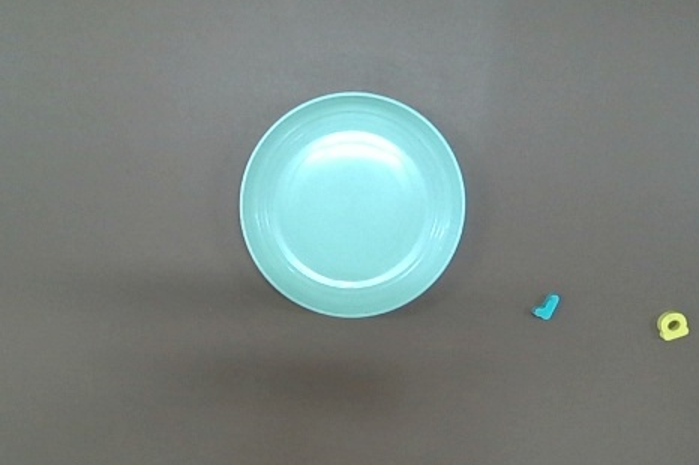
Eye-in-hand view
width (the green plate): 19.9 cm
